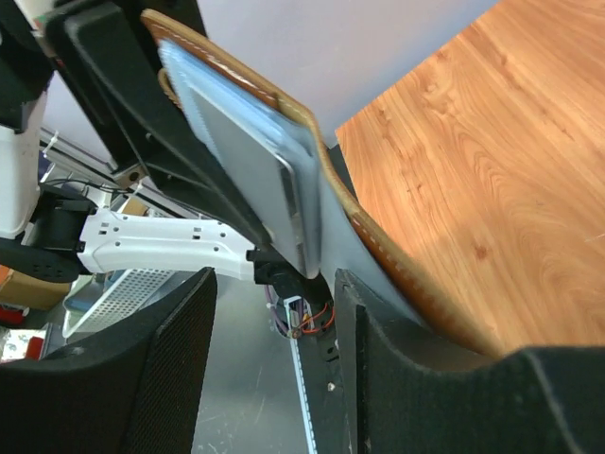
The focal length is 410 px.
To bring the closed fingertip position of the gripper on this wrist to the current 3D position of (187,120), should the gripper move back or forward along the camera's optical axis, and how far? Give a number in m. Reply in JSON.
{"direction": "forward", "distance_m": 0.027}

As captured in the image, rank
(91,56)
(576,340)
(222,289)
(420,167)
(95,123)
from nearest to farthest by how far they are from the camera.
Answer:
(91,56), (95,123), (576,340), (420,167), (222,289)

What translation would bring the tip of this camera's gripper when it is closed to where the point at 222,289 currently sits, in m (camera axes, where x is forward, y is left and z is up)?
(0.577, 0.134, -0.094)

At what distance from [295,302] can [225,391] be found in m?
0.174

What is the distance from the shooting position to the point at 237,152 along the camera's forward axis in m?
0.154

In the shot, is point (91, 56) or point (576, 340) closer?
point (91, 56)

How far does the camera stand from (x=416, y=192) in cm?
53.7

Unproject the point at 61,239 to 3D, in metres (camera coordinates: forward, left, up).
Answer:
(0.429, 0.259, -0.014)

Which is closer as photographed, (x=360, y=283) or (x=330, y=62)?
(x=360, y=283)

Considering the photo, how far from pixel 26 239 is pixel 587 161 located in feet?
1.902

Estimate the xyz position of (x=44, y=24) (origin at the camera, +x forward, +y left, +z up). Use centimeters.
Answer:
(15.5, 10.1, 8.0)

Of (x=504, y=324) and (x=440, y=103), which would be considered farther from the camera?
(x=440, y=103)

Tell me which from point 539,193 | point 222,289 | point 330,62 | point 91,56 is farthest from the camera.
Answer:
point 222,289

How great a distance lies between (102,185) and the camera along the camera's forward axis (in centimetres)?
70.4

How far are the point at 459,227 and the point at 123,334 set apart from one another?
0.447 meters

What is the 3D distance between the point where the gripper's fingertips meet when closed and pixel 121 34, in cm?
11.4

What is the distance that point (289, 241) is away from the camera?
169 millimetres

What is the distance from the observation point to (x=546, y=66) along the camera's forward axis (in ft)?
1.604

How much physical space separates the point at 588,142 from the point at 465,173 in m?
0.125

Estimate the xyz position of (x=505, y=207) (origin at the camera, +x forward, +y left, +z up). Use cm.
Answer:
(44.6, -22.0, 2.1)

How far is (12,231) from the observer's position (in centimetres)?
39.3

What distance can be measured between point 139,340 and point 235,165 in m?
0.098

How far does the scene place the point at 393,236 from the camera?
1.738ft

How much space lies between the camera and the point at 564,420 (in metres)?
0.031

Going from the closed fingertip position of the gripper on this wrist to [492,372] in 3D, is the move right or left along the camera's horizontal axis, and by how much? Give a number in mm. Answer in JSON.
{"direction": "right", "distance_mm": 29}

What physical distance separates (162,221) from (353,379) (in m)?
0.401

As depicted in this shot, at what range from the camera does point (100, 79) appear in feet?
0.557
